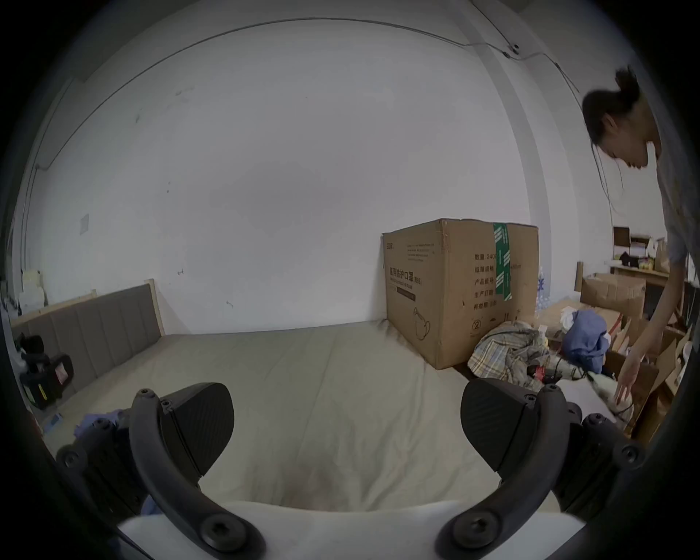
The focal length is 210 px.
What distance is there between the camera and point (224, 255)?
1041mm

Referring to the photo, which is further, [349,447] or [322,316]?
[322,316]

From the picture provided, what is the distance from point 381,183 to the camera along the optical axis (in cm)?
111.1

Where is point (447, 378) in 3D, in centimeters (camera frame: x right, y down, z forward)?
(31.2, 31.2, 56.9)

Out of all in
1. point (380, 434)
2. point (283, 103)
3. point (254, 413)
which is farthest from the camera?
point (283, 103)

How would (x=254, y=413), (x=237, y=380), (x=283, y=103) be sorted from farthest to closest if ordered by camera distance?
1. (x=283, y=103)
2. (x=237, y=380)
3. (x=254, y=413)

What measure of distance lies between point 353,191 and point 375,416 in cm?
106.9

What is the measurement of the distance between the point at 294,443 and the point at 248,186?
1.197 metres

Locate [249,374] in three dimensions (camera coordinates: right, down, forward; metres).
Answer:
(-0.366, 0.343, 0.647)

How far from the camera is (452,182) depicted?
1.162 metres

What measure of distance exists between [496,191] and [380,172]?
0.943m

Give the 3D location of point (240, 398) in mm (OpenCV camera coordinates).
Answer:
(-335, 360, 509)

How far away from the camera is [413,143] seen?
109.8 centimetres

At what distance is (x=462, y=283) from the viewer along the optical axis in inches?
23.38

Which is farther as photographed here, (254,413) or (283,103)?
(283,103)

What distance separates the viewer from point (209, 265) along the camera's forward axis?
1033 mm

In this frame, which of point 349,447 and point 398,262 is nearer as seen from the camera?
point 349,447

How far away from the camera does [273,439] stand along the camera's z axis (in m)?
0.370

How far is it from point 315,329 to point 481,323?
2.693 feet

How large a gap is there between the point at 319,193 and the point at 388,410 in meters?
1.059

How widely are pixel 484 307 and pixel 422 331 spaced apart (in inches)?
9.87

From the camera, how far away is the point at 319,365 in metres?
0.723

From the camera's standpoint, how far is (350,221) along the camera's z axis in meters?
1.122
